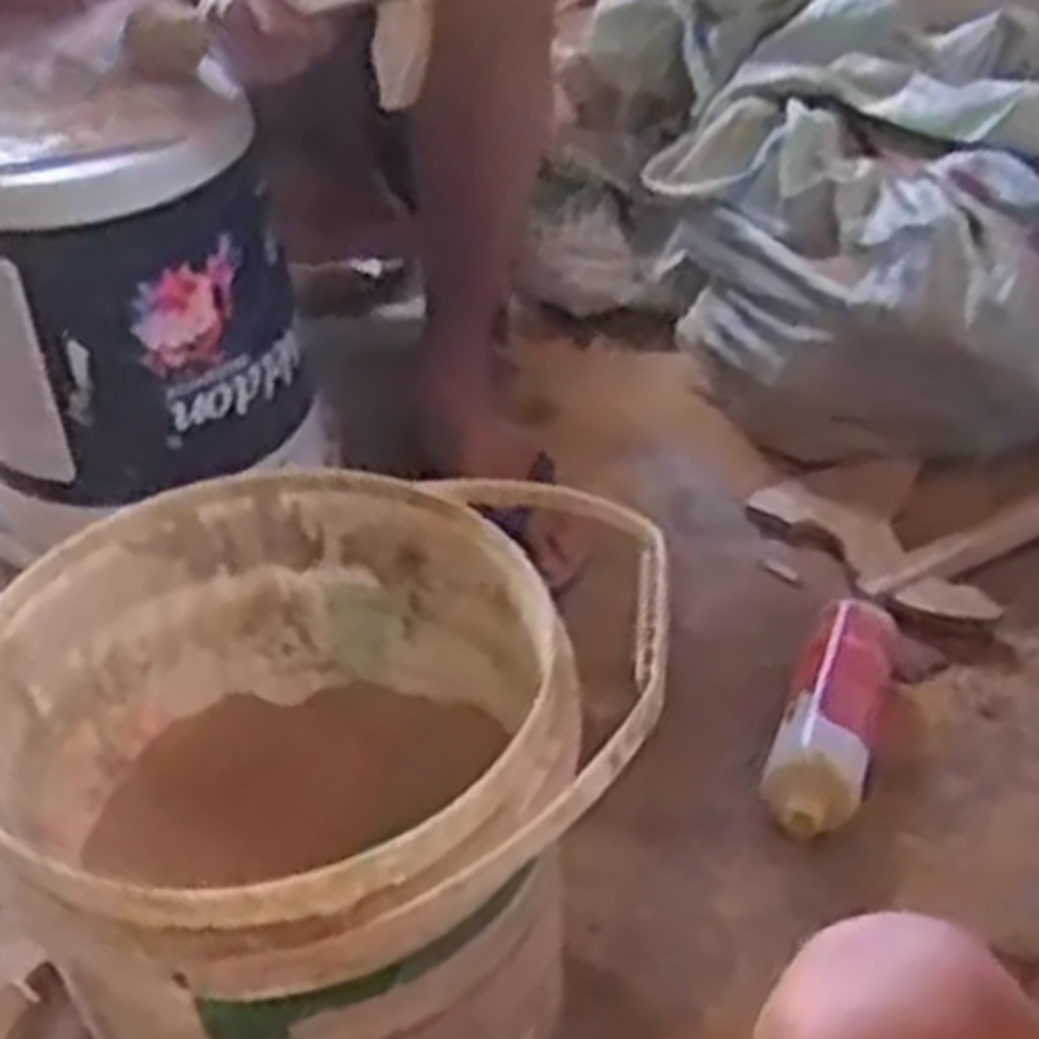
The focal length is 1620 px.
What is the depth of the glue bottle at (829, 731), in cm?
114.2
